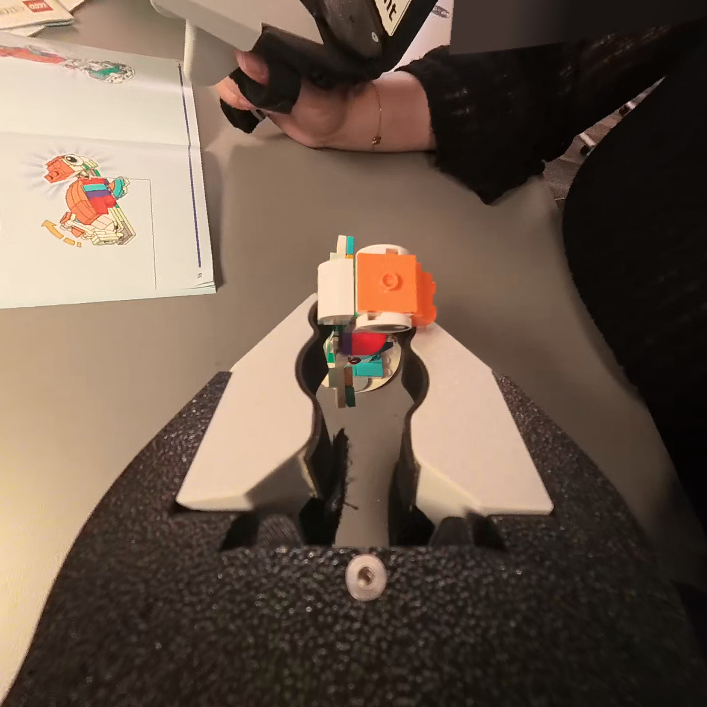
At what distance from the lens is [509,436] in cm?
7.6

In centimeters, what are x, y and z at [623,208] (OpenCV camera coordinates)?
(20.2, -10.9, 24.6)

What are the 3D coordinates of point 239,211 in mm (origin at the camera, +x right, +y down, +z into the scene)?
(-79, -100, 237)

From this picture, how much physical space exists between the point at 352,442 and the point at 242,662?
0.476 ft

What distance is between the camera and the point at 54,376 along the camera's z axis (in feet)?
0.55

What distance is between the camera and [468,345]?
0.770 feet

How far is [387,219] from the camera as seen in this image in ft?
0.89

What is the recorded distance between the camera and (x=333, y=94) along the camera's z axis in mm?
238

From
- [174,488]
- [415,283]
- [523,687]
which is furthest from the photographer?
[415,283]

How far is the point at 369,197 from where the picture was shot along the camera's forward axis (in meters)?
0.28

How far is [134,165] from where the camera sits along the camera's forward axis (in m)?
0.22

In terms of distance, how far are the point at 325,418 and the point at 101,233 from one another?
0.17 metres

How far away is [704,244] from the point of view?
19.7 centimetres

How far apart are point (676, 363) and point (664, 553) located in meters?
0.12

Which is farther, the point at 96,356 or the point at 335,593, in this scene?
the point at 96,356

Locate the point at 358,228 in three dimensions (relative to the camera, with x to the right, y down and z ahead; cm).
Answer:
(0.4, -9.6, 25.7)

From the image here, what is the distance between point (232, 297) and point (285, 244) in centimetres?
5.6

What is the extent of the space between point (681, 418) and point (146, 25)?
1.762ft

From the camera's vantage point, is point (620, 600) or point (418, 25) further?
point (418, 25)

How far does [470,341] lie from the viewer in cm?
23.7

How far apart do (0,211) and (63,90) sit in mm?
99

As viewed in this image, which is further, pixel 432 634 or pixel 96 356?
pixel 96 356

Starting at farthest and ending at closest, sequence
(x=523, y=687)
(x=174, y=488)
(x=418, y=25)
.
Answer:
(x=418, y=25), (x=174, y=488), (x=523, y=687)
